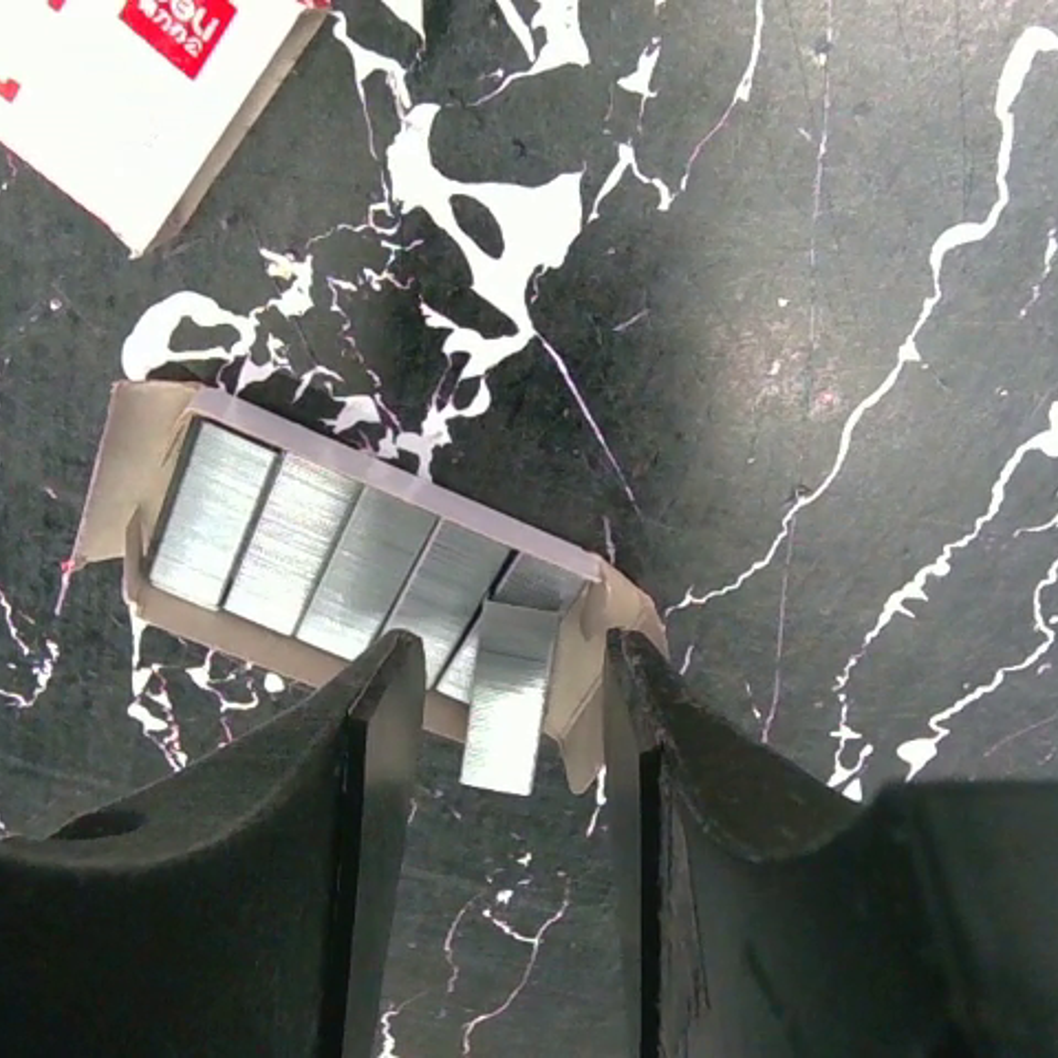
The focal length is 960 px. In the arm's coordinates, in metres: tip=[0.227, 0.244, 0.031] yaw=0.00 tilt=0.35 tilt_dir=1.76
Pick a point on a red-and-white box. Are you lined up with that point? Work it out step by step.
Red-and-white box: pixel (117, 87)
Where the gripper would land: (513, 613)
Gap right in the picture ≈ -0.043 m
Gap up in the picture ≈ 0.081 m
Picture right, in the arm's axes = (cos(yaw), sin(yaw)) = (cos(0.00), sin(0.00)) = (1.000, 0.000)
Picture up, in the arm's axes = (-sin(yaw), cos(yaw)) = (0.000, 1.000)
Move = gap right * picture right + gap up * picture up = -0.043 * (1.000, 0.000) + 0.081 * (0.000, 1.000) = (-0.043, 0.081) m
New position = tip + move = (0.227, 0.244) + (-0.043, 0.081) = (0.184, 0.325) m
Length of the move = sqrt((-0.043)^2 + 0.081^2) = 0.092 m
Lined up (within 0.02 m)? 0.092 >= 0.02, so no
